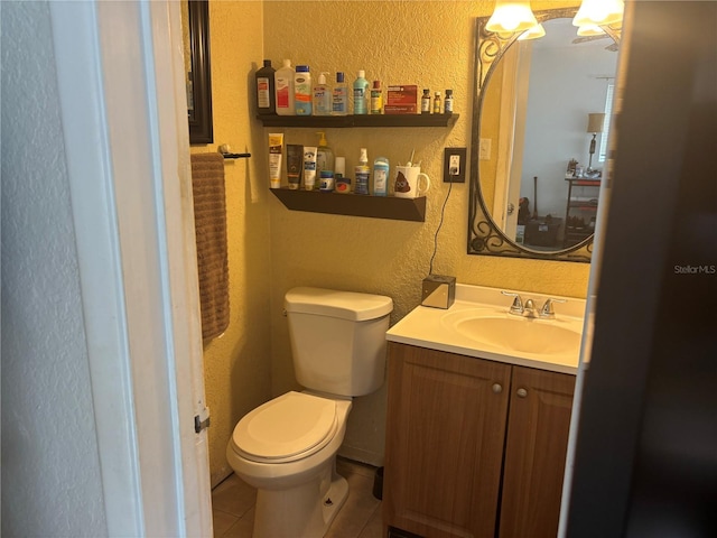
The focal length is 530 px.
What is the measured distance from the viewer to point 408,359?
5.56 ft

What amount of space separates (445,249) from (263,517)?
1.18 m

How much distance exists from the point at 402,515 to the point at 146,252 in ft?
4.85

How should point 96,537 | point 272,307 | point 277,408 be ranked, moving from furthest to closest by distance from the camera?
1. point 272,307
2. point 277,408
3. point 96,537

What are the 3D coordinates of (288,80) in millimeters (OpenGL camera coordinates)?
(-275, 742, -2070)

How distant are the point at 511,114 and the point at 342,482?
162 centimetres

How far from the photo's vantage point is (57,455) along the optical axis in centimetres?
85

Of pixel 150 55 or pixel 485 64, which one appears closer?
pixel 150 55

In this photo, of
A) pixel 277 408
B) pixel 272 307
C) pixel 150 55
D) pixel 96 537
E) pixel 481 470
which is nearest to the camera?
pixel 150 55

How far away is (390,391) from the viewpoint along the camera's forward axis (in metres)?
1.75

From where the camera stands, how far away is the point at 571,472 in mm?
517

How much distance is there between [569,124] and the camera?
1769 millimetres

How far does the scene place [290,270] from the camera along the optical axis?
236 cm

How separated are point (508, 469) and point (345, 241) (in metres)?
1.08

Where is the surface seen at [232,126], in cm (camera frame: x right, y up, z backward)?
(-49, 55, -203)

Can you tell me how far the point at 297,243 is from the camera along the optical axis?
2.32 m

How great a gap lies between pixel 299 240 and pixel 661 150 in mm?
1952

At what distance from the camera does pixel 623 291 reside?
45cm

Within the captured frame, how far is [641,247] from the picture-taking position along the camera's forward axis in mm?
441

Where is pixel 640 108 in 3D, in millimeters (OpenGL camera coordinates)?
(225, 128, -421)

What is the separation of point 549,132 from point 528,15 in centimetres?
38

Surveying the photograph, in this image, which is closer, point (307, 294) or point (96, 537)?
point (96, 537)
